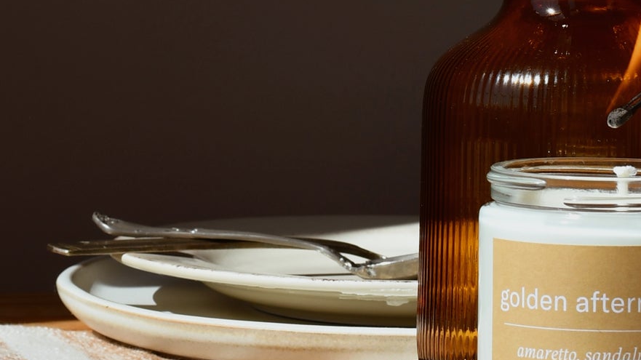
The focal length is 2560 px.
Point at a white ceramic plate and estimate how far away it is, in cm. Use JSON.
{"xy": [220, 323], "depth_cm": 93.8}
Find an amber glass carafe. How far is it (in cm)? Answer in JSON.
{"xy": [555, 41], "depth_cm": 81.5}
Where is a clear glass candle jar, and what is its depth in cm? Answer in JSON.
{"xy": [612, 321], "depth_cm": 71.9}
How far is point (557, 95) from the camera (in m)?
0.804
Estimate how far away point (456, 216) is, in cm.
81.9
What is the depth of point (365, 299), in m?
0.954
